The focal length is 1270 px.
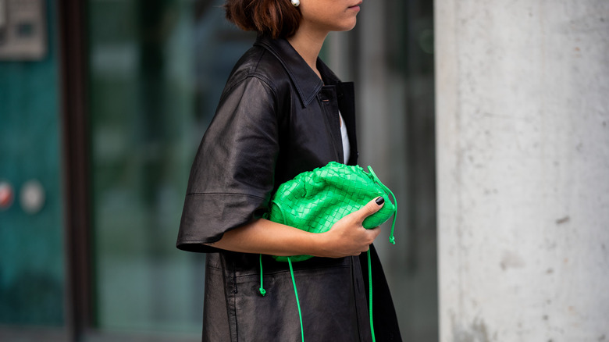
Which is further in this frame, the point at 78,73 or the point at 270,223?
the point at 78,73

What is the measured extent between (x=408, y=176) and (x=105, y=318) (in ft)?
10.1

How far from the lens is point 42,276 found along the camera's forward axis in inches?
407

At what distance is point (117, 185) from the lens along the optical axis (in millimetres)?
10266

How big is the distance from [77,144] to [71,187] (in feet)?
1.16

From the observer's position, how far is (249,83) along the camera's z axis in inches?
133

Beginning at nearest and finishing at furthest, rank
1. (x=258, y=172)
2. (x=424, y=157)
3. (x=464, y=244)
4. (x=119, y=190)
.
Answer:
(x=258, y=172) < (x=464, y=244) < (x=424, y=157) < (x=119, y=190)

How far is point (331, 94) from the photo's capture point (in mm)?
3836

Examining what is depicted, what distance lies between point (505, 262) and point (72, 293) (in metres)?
5.47

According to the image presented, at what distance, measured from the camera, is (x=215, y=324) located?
3619 millimetres

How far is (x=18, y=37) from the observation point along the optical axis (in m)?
10.1

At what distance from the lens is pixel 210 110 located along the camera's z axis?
388 inches

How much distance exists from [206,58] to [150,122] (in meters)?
0.75

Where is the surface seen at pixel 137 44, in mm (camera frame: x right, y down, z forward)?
(-1315, -995, 10047)

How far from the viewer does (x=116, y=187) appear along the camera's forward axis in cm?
1027

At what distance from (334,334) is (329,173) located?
0.49 m

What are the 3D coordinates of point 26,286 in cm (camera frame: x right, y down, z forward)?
(-228, 94, 1043)

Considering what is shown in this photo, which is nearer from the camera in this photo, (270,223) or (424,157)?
(270,223)

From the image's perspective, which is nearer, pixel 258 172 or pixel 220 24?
pixel 258 172

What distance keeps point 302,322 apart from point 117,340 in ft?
23.3

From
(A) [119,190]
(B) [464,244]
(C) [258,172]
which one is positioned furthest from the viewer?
(A) [119,190]

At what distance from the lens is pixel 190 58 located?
32.4 ft

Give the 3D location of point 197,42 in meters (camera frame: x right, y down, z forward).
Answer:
(-0.82, -0.99, 9.80)
